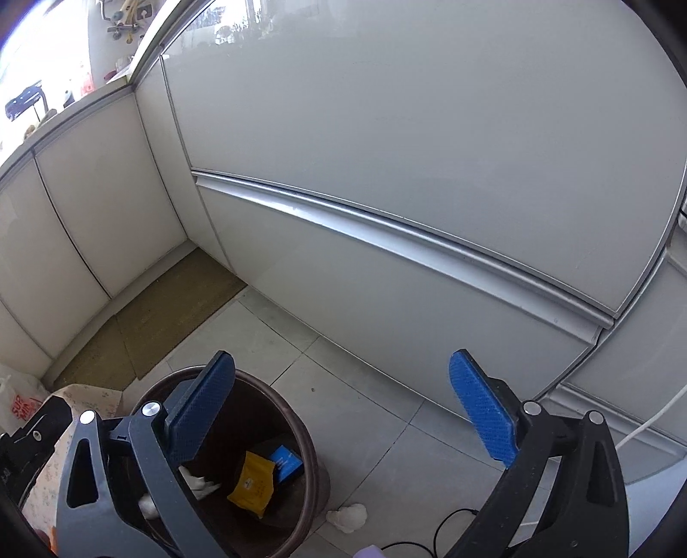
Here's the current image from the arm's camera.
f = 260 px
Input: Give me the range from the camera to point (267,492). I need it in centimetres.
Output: about 34.6 centimetres
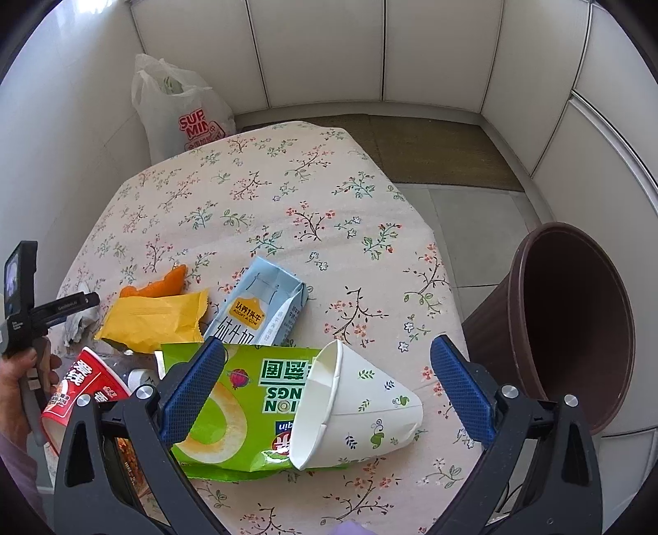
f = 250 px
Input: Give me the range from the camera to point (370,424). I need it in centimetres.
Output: about 13.5 centimetres
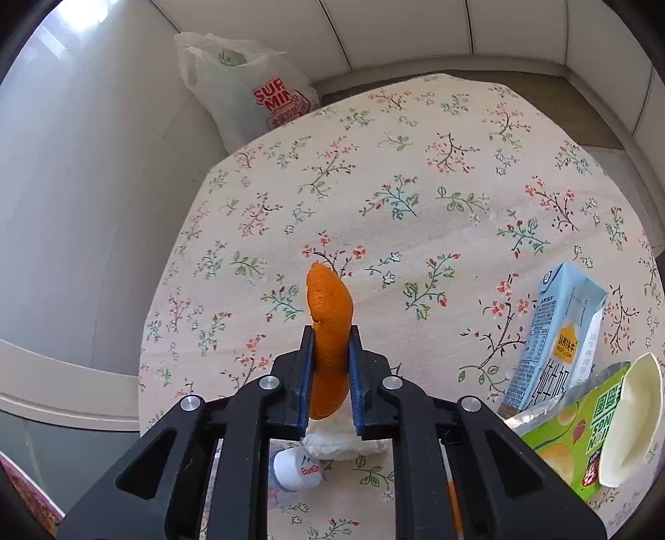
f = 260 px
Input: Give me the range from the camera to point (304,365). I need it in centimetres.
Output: about 8.9 centimetres
